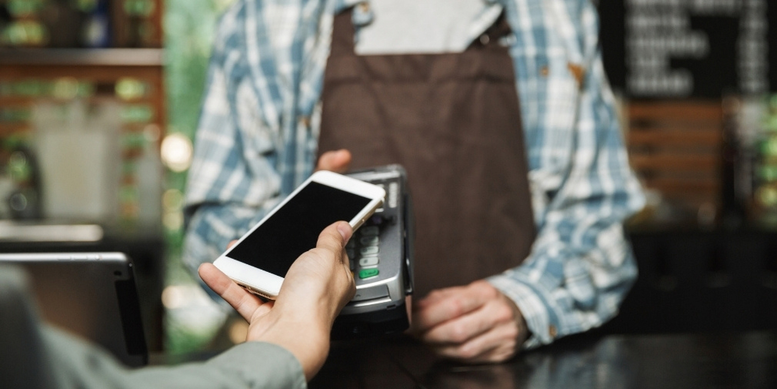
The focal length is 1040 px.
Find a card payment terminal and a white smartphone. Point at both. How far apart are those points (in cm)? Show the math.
Card payment terminal: pixel (380, 261), depth ≈ 88.4 cm
White smartphone: pixel (297, 229), depth ≈ 87.2 cm
Gap in the image plane ≈ 7.5 cm
Depth gap = 88.4 - 87.2 = 1.2 cm
Total distance = sqrt(gap in the image plane^2 + depth gap^2) = sqrt(7.5^2 + 1.2^2) = 7.6 cm
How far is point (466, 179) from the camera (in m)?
1.284
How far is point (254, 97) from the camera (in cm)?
128.8
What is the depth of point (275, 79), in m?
1.286
